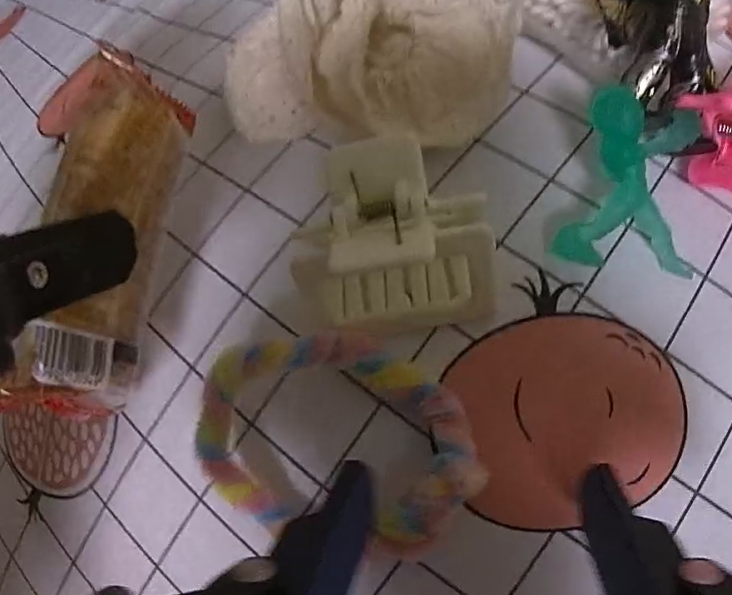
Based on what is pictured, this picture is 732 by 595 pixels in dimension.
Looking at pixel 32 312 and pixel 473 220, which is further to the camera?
pixel 473 220

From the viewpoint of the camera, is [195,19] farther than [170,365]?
Yes

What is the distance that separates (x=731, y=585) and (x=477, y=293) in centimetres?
9.1

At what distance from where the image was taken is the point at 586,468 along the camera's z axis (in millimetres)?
120

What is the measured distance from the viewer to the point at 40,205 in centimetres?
21.6

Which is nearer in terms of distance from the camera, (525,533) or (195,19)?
(525,533)

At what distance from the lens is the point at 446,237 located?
116 mm

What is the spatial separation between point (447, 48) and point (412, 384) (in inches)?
4.34

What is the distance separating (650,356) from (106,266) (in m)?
0.144

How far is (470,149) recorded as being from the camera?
16.6 centimetres

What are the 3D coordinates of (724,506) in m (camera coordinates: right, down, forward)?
(0.095, 0.057, 0.105)

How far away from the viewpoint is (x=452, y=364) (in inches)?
5.51

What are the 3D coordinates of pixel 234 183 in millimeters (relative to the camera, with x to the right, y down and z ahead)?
(-50, -42, 184)

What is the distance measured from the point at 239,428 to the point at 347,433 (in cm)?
3.4

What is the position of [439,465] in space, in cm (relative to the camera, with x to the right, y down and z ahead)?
(1.8, 4.2, 12.3)

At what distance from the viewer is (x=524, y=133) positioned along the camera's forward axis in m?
0.164

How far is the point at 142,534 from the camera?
0.469 feet

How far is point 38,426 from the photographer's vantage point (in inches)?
6.63

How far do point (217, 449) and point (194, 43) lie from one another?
203 mm

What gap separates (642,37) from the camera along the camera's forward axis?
12.5 centimetres

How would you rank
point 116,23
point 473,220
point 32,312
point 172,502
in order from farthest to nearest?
point 116,23 → point 172,502 → point 473,220 → point 32,312

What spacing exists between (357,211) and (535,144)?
82 mm

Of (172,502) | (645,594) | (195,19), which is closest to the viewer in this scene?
(645,594)
